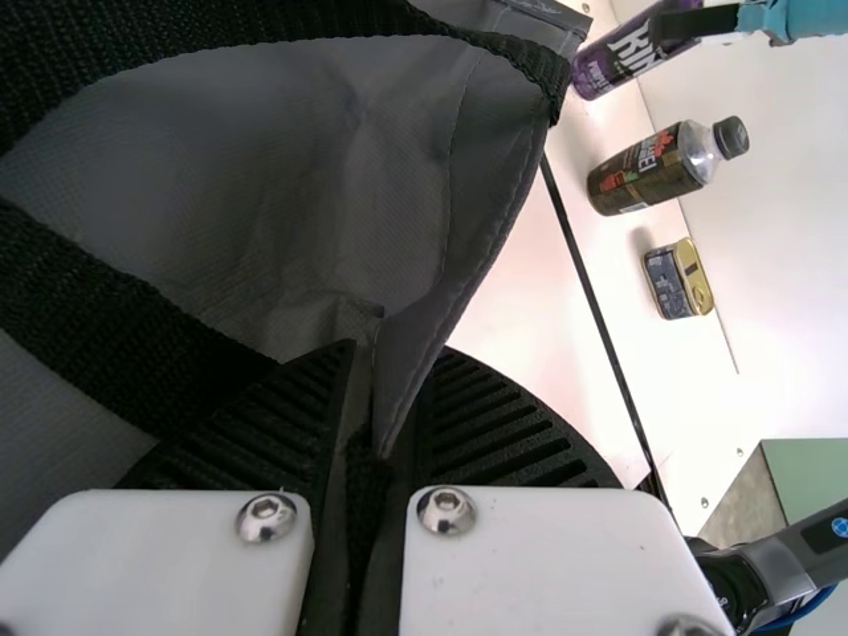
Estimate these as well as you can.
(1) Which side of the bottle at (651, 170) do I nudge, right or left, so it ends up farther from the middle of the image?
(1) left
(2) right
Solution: 1
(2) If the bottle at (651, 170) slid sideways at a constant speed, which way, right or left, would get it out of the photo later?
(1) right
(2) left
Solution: 2
